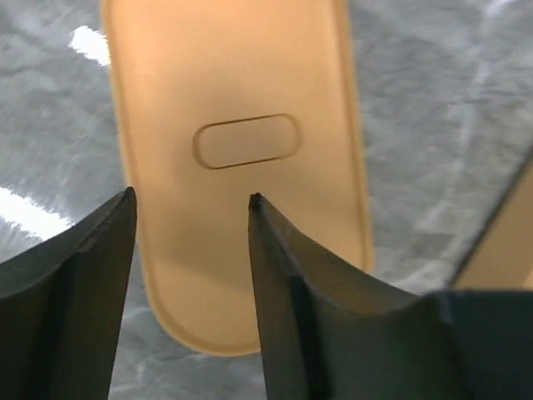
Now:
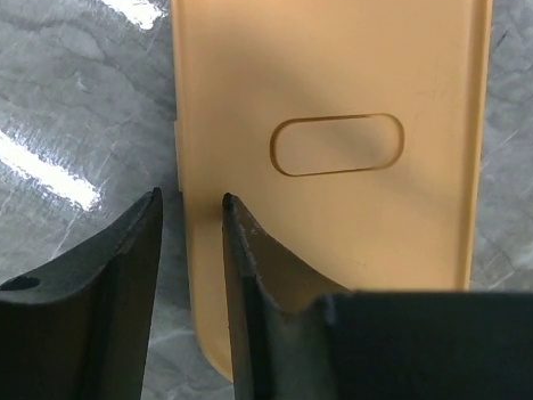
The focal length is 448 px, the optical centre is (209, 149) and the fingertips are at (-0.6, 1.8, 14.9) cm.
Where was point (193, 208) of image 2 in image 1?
[143, 205]
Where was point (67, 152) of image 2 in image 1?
[39, 166]
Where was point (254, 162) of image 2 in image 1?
[182, 160]
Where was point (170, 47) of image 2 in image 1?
[109, 77]
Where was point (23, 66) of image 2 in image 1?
[1, 103]
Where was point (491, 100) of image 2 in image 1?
[370, 97]
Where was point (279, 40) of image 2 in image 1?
[192, 65]
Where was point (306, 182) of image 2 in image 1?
[227, 173]
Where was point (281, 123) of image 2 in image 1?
[201, 127]
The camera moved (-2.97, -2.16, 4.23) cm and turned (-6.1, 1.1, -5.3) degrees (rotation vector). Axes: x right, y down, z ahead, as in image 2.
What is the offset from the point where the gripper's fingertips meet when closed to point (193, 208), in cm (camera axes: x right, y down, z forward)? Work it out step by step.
Match in image 1: (143, 205)
Lens distortion: small
Corrected for the turn = (143, 205) rotated by (6.1, -1.1, 5.3) degrees = (132, 150)
Parallax in x = 132 - 193 = -61 px
Pixels from centre = 132 - 209 = -77 px
Depth = (focal length · move right - pixels from centre · move ahead) / parallax = (448 · (-2.97) - (-77) · 4.23) / (-61) = (-1330.56 - (-325.71)) / (-61) = -1004.85 / (-61) = 16.5 cm
Right of the camera = (x - centre x) · depth / focal length = (193 - 209) · 16.5 / 448 = -0.6 cm
Down from the camera = (y - centre y) · depth / focal length = (208 - 149) · 16.5 / 448 = 2.2 cm
Offset = (right, down, depth) - fingertips = (-0.6, 2.2, 16.5) - (-0.6, 1.8, 14.9) = (0.0, 0.4, 1.6) cm
Between the fingers? maybe
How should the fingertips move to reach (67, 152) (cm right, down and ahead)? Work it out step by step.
Match in image 1: (39, 166)
Lens distortion: small
Corrected for the turn = (39, 166) rotated by (6.1, -1.1, 5.3) degrees = (30, 102)
Parallax in y = 102 - 152 = -50 px
Pixels from centre = 102 - 149 = -47 px
Depth = (focal length · move down - pixels from centre · move ahead) / parallax = (448 · (-2.16) - (-47) · 4.23) / (-50) = (-967.68 - (-198.81)) / (-50) = -768.87 / (-50) = 15.4 cm
Right of the camera = (x - centre x) · depth / focal length = (67 - 209) · 15.4 / 448 = -4.9 cm
Down from the camera = (y - centre y) · depth / focal length = (152 - 149) · 15.4 / 448 = 0.1 cm
Offset = (right, down, depth) - fingertips = (-4.9, 0.1, 15.4) - (-0.6, 1.8, 14.9) = (-4.3, -1.7, 0.5) cm
Between the fingers? no
